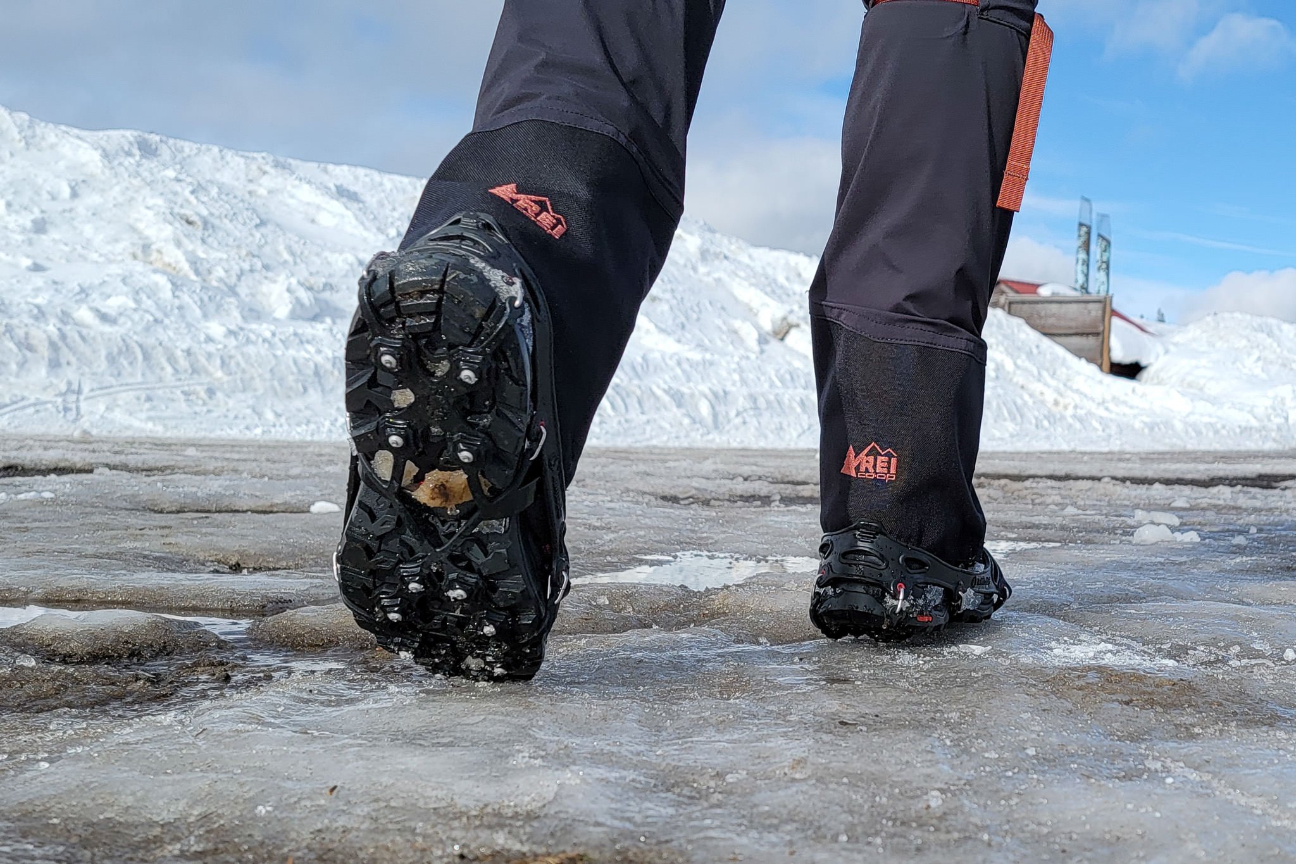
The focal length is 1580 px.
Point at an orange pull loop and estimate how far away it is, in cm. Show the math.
Position in the image: (1027, 116)
Edge pixels: (1011, 209), (1042, 17)
Size in pixels = √((1042 - 1011)² + (209 - 17)²) = 194 px
Actual size ≈ 15.1 cm
Distance = focal length · actual size / size in pixels = 1580 · 15.1 / 194 = 123.0 cm
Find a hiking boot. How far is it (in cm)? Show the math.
Position in the image: (455, 455)
Edge pixels: (447, 226), (467, 676)
Size in pixels = √((467 - 447)² + (676 - 226)²) = 450 px
Actual size ≈ 28.8 cm
Distance = focal length · actual size / size in pixels = 1580 · 28.8 / 450 = 101.1 cm
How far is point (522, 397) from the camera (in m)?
1.006
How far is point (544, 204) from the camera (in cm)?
109.7
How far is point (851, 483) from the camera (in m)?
1.238
